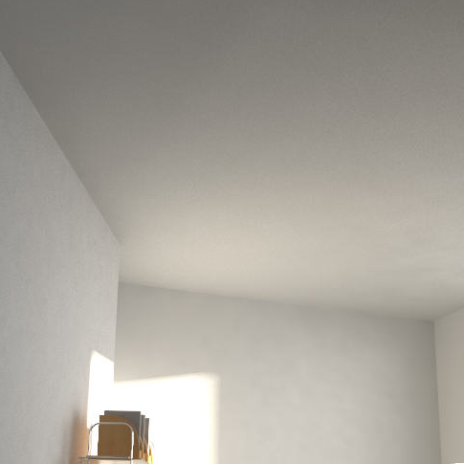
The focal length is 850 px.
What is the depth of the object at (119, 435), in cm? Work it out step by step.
Edges: (97, 435), (143, 435)
Real size ≈ 26.1 cm
Size in the image = 143 - 97 = 46 px
Depth = focal length · real size / size in the image = 850 · 26.1 / 46 = 482.3 cm
